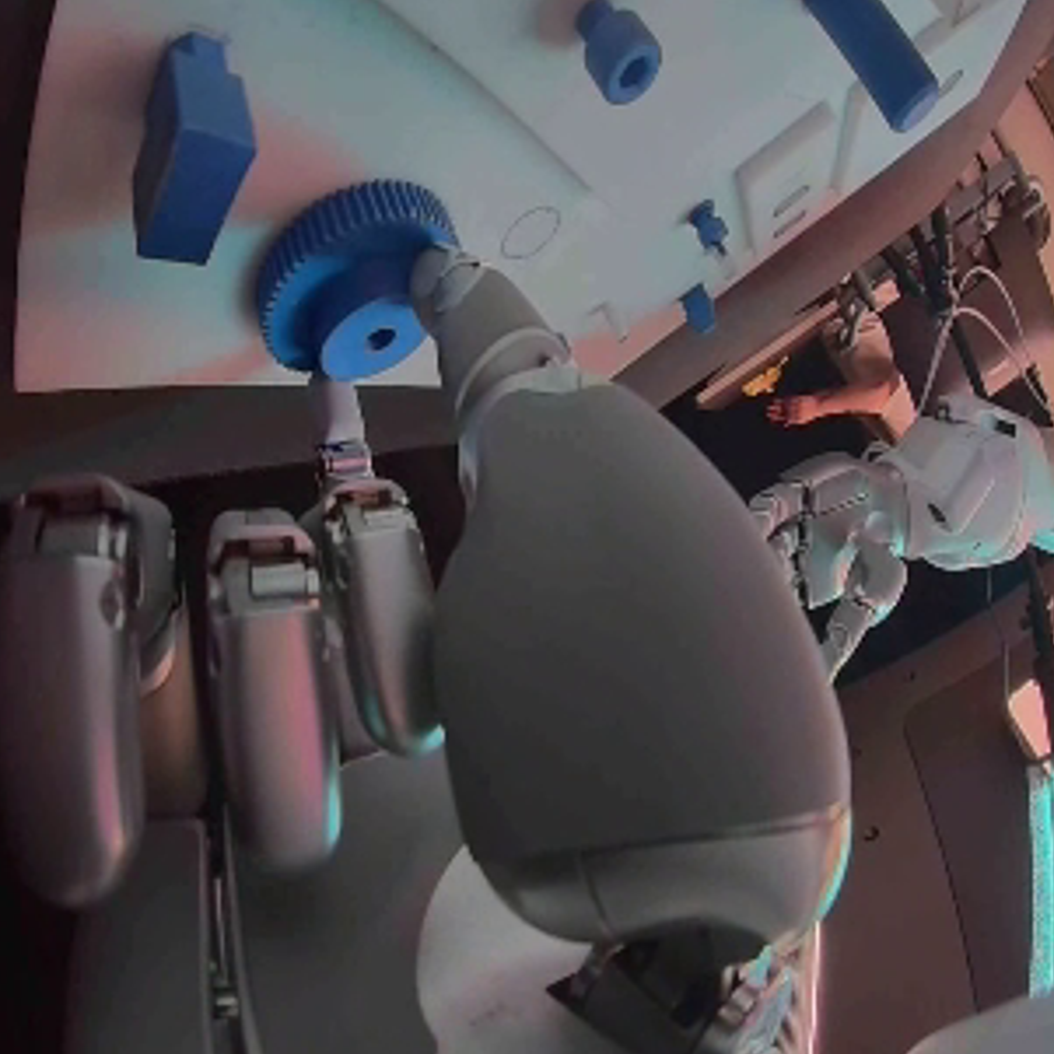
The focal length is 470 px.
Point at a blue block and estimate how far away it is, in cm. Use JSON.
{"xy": [194, 141], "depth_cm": 5.0}
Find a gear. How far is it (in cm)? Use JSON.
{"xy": [355, 278], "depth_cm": 11.3}
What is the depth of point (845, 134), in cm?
16.5
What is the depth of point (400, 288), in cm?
11.6
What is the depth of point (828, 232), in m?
0.311
